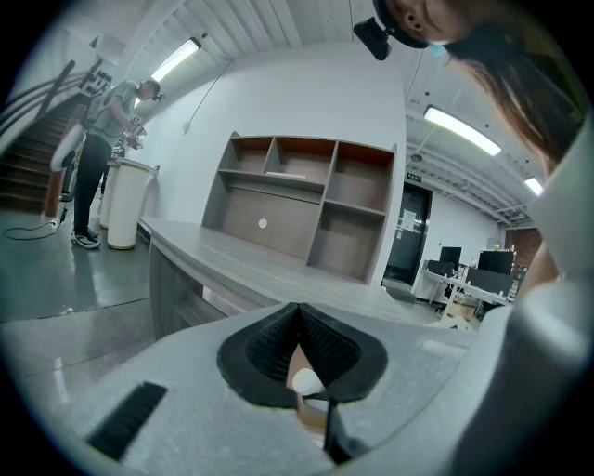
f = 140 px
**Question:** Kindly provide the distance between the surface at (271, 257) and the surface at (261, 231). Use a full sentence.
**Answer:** A straight line from the surface at (271, 257) to the surface at (261, 231) would be 10.3 inches long.

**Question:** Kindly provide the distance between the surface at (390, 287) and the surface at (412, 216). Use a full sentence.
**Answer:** A straight line from the surface at (390, 287) to the surface at (412, 216) would be 71.3 inches long.

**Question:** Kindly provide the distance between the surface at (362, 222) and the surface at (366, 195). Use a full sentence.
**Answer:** A straight line from the surface at (362, 222) to the surface at (366, 195) would be 5.1 inches long.

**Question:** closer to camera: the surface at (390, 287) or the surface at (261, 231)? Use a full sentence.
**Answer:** From the camera's viewpoint, the closer of the surface at (390, 287) and the surface at (261, 231) is the surface at (261, 231).

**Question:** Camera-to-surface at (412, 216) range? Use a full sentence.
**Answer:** The surface at (412, 216) is at a depth of 112.2 inches.

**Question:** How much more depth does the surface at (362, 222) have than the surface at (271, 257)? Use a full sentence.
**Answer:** The extra depth of the surface at (362, 222) over the surface at (271, 257) is 3.6 inches.

